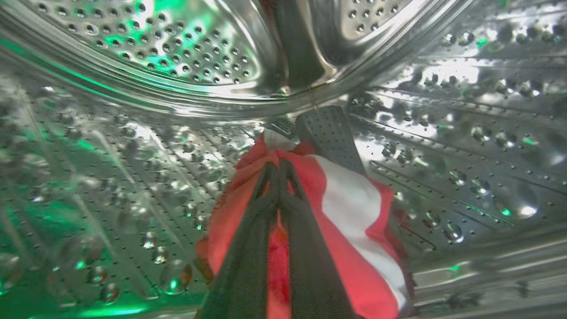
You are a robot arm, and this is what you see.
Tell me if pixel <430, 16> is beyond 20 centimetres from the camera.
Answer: Yep
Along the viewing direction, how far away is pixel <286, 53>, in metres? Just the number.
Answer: 0.289
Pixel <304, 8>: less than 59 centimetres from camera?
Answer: Yep
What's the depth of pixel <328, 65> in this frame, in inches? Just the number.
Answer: 12.1
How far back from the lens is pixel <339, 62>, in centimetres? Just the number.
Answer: 30.6
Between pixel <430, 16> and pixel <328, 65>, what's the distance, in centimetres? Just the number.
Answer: 13.3
